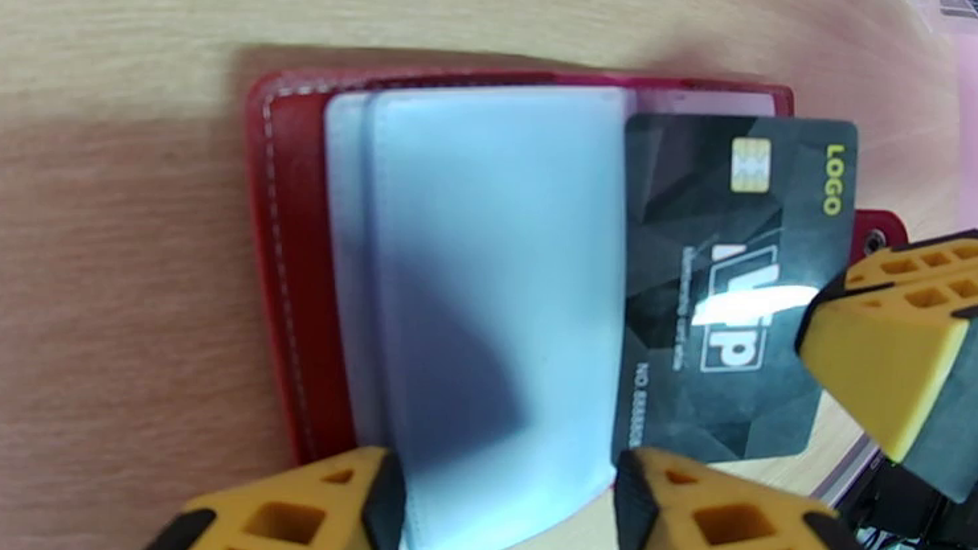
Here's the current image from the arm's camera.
<question>Does the extended centerline of the gripper come within 2.7 cm of the dark VIP credit card at (737, 202)?</question>
<answer>No</answer>
<question>sideways and vertical correction to aim the gripper at the red card holder at (289, 99), in centimetres?</question>
<answer>Move the gripper 3.4 cm to the left and 6.2 cm up.</answer>
<question>Measured only along the gripper's pointing direction, how far away from the fingertips is the dark VIP credit card at (737, 202), in centimetres?</question>
<answer>Around 4.0 cm forward.</answer>
<question>How far ahead, along the approach direction, is the red card holder at (289, 99) from the gripper fingers, in centimetres?</question>
<answer>1.8 cm.</answer>
